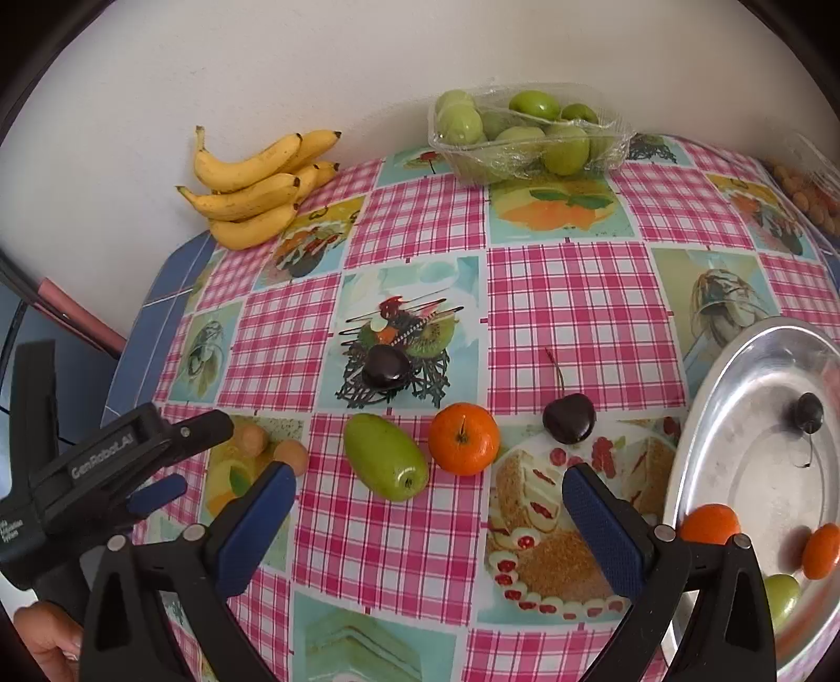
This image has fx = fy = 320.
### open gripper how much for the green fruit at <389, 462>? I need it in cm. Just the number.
3.4

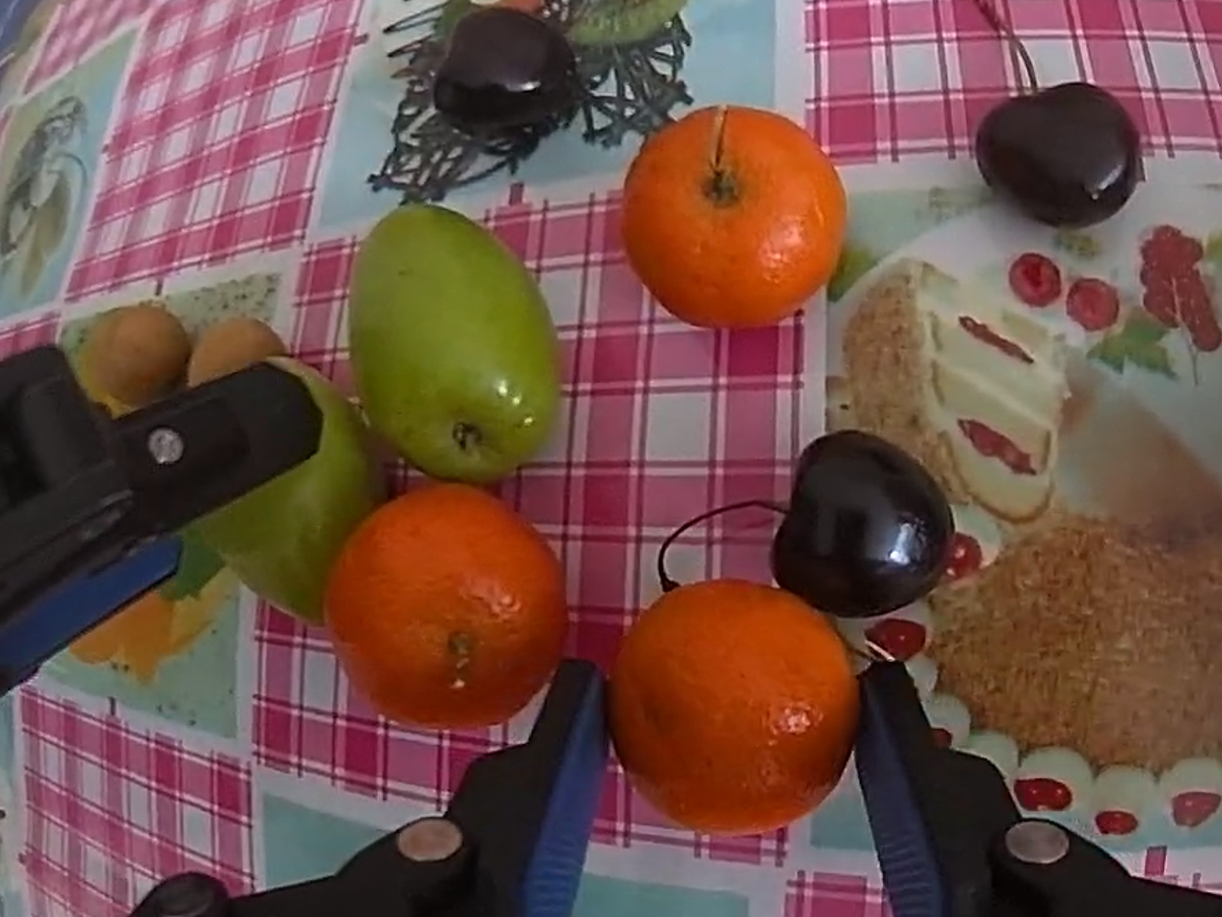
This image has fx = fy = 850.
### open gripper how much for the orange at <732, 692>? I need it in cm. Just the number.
3.4

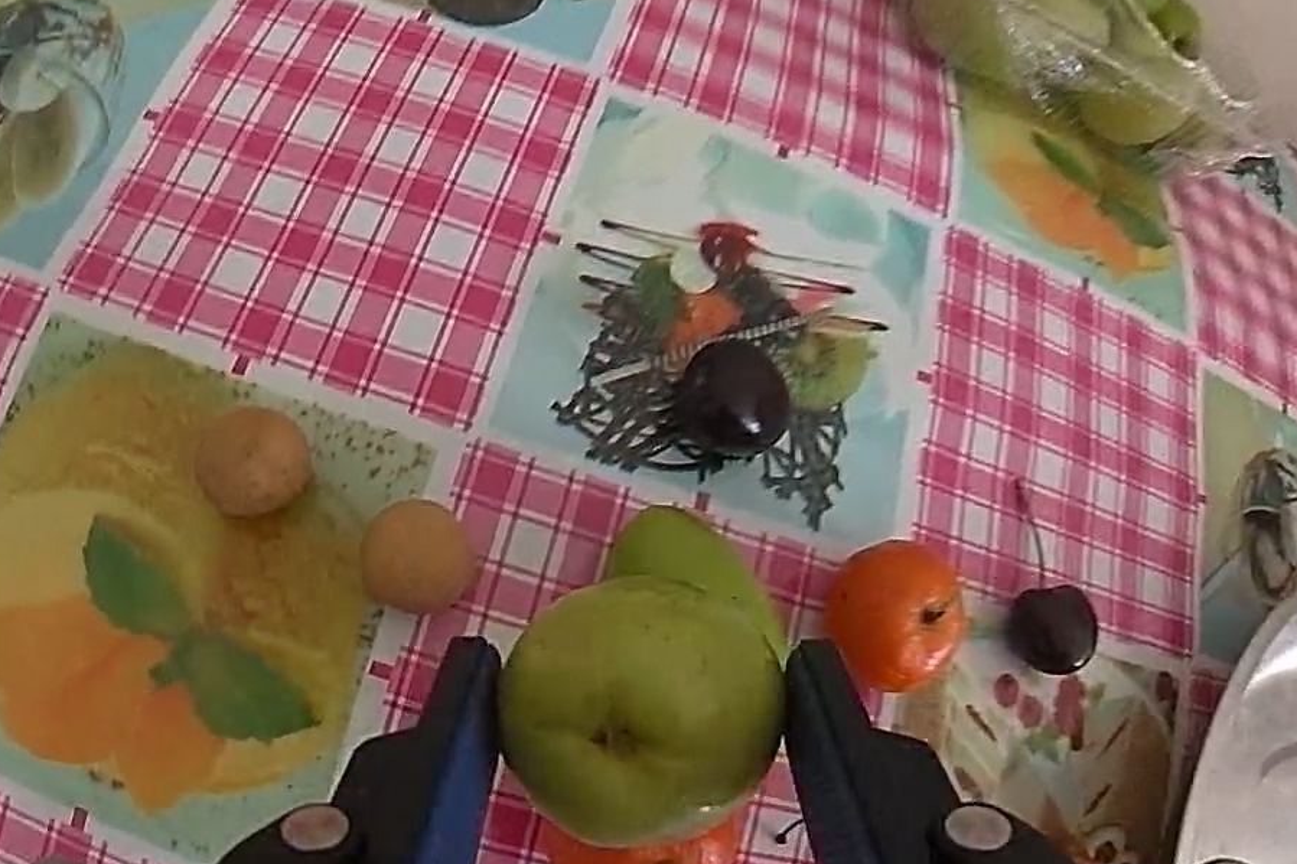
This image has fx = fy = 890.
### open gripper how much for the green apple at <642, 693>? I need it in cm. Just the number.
3.6

